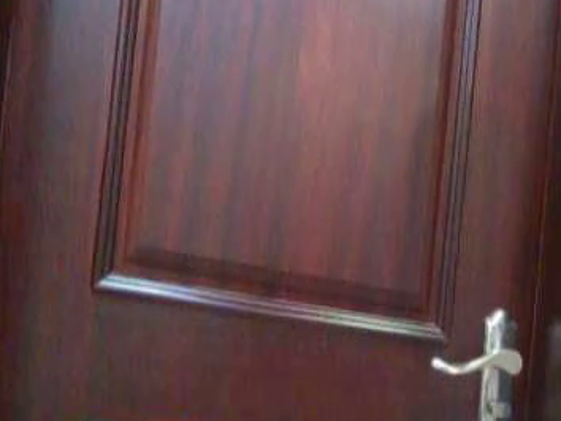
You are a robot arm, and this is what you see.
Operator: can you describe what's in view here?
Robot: it's a close view of a dark reddish-brown door with a raised panel framed by molding. a silver lever handle sits near the lower right corner. the picture is a bit blurry and slightly tilted.
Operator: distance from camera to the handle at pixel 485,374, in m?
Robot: approx. 0.623 metres
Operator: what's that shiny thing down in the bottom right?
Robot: it's a silver lever handle on a backplate.
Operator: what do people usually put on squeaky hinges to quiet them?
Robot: a little oil or lubricant
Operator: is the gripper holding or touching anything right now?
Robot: no, no gripper is visible
